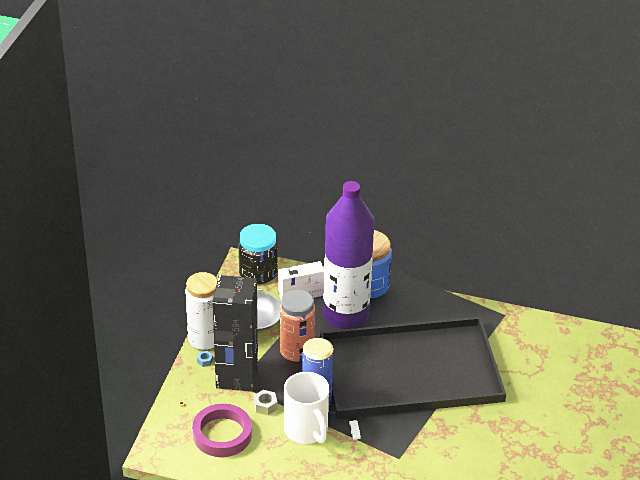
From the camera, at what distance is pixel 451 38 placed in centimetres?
513.7

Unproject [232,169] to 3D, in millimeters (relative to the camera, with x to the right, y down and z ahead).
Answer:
(-265, -214, 4575)

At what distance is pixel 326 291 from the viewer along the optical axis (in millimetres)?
2819

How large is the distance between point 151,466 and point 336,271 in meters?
0.491

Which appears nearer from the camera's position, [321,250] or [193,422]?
[193,422]

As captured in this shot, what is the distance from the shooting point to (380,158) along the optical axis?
15.189 feet

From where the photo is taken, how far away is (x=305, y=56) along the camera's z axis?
5.039m

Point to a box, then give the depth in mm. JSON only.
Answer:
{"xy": [235, 332], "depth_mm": 2629}

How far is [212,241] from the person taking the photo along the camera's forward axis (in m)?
4.324

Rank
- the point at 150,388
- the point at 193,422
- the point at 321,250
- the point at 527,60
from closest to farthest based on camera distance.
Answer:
the point at 193,422 < the point at 150,388 < the point at 321,250 < the point at 527,60

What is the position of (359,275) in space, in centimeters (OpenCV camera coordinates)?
(7.2, 6.5, 276.6)

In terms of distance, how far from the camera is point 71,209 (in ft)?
9.951

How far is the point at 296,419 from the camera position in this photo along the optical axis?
2.597 m

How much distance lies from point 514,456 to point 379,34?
274.8cm

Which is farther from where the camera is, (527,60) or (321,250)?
(527,60)

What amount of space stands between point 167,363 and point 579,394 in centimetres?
149.8

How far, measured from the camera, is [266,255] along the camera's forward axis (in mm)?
2889

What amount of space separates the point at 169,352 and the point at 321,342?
4.646 ft

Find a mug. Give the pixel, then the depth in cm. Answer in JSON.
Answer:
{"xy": [306, 408], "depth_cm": 257.3}
